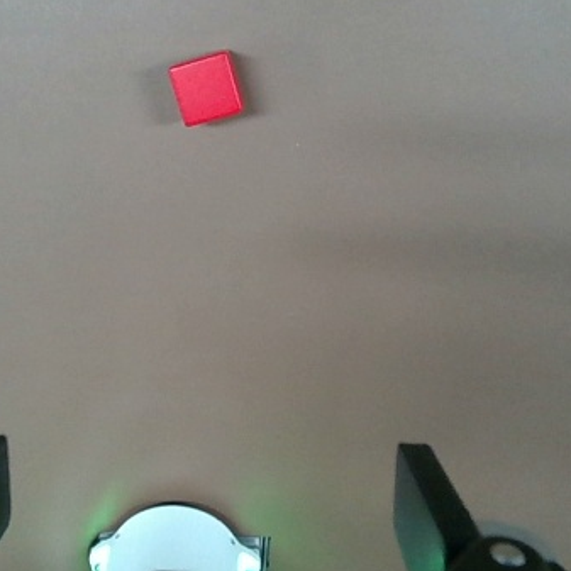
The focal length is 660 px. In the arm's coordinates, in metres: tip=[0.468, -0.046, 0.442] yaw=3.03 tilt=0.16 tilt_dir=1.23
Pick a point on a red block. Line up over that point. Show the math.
Red block: pixel (207, 90)
Going straight down, the gripper lands at: (249, 183)
Error right in the picture ≈ -0.031 m
Error up in the picture ≈ 0.086 m
Picture right, in the arm's axes = (cos(yaw), sin(yaw)) = (cos(3.03), sin(3.03)) = (-0.994, 0.111)
Picture up, in the arm's axes = (-sin(yaw), cos(yaw)) = (-0.111, -0.994)
Move = error right × picture right + error up × picture up = -0.031 × (-0.994, 0.111) + 0.086 × (-0.111, -0.994) = (0.021, -0.089) m
New position = tip + move = (0.468, -0.046) + (0.021, -0.089) = (0.489, -0.135) m
Length of the move = √(0.021² + (-0.089)²) = 0.091 m
Lined up already (within 0.02 m)? 0.091 ≥ 0.02, so no
